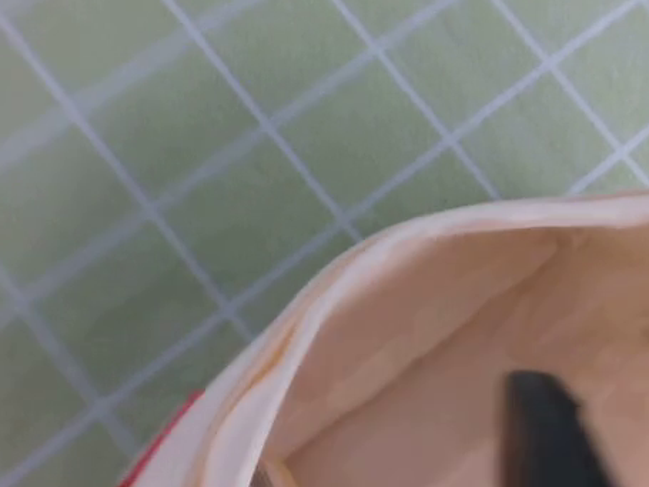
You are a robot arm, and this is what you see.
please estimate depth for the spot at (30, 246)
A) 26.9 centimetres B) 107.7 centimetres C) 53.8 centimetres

A

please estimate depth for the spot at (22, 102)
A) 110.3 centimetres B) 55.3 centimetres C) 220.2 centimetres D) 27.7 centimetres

D

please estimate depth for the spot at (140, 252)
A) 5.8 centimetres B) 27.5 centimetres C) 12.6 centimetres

B

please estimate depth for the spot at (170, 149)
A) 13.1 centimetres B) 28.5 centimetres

B

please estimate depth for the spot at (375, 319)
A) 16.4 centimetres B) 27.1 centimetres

B

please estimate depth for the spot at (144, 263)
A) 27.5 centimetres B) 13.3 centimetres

A

